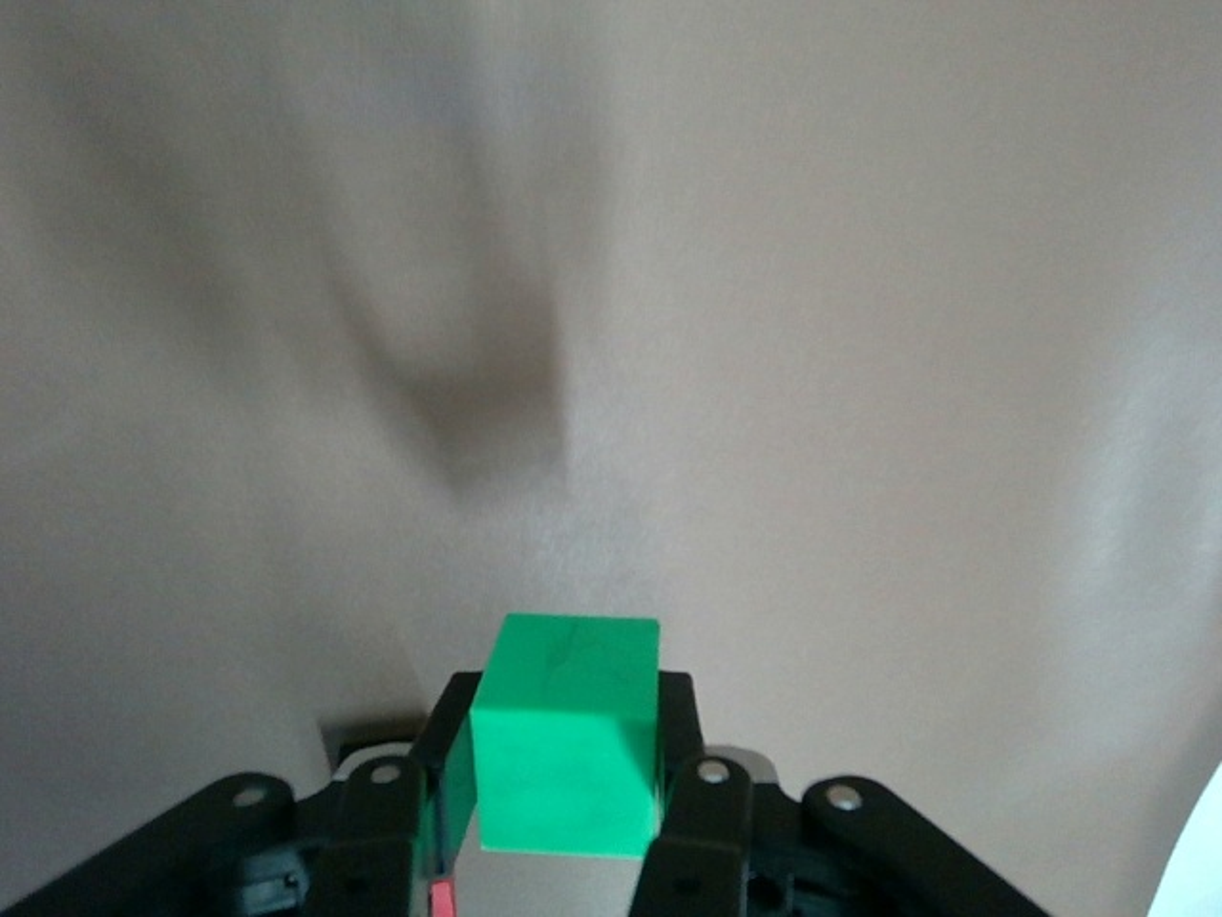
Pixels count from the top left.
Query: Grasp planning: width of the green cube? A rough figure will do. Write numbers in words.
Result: three centimetres
